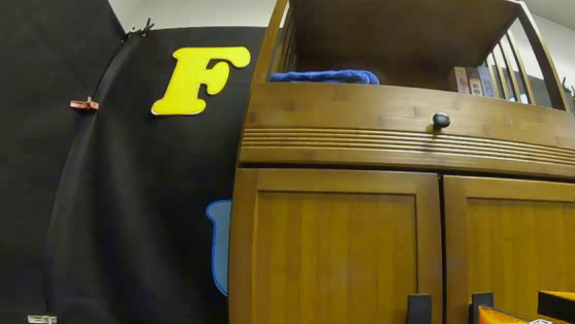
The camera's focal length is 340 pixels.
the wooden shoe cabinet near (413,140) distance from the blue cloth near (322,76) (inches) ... 9
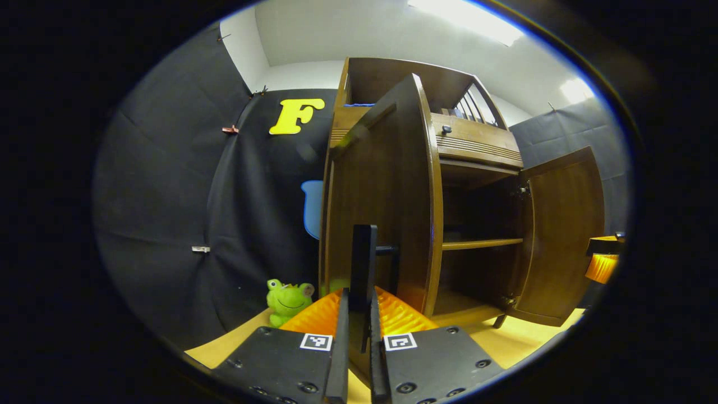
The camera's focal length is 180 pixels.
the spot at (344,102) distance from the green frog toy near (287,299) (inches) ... 28
